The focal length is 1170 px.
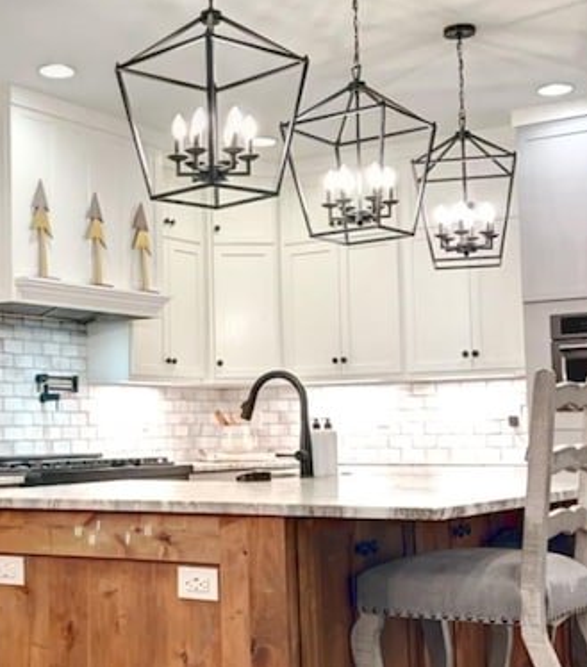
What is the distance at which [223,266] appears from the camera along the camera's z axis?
6762 mm

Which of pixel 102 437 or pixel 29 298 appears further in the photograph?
pixel 102 437

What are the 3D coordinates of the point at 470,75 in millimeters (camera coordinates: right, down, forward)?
(774, -1134, 5303)

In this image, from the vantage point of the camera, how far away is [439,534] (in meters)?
3.39

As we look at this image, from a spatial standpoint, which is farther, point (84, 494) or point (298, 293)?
point (298, 293)

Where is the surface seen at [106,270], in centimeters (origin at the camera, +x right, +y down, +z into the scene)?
(-93, -31, 578)

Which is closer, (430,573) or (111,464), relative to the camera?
(430,573)

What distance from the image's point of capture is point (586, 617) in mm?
2831

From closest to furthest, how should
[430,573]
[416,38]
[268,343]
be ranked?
1. [430,573]
2. [416,38]
3. [268,343]

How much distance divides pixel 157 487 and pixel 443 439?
347 centimetres

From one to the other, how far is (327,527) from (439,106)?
3.43 meters

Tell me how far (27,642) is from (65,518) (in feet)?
1.18

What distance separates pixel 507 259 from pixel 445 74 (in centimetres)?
122

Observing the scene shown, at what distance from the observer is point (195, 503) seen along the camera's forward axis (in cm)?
266

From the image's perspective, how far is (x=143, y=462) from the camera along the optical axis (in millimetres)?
5969

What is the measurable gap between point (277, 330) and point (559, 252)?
1.72 meters

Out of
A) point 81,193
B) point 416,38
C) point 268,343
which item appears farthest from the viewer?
point 268,343

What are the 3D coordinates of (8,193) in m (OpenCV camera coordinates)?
(-1.29, -0.63, 5.27)

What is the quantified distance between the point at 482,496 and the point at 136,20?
2624 millimetres

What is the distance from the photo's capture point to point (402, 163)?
6.45m

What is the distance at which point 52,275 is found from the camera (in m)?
5.44

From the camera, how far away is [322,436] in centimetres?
370

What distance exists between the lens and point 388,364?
6.42 metres
